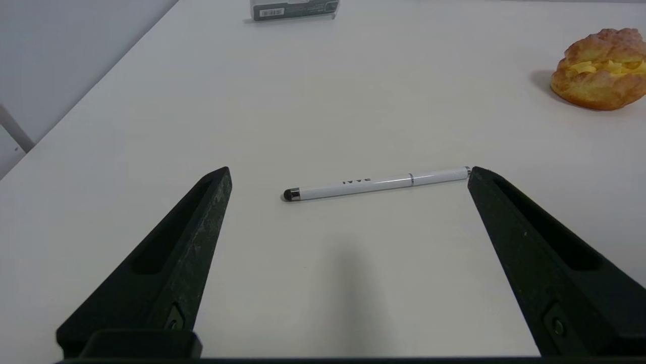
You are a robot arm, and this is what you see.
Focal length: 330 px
The camera is separated from point 290,259 by 7.8 inches.
The camera is separated from point 548,336 by 3.2 inches.
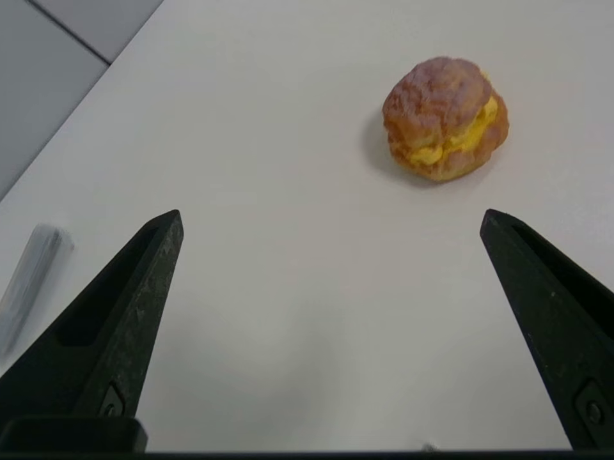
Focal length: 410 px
The camera is separated from point 73,370 by 2.7 inches.
The camera is separated from point 249,391 by 11.8 inches.
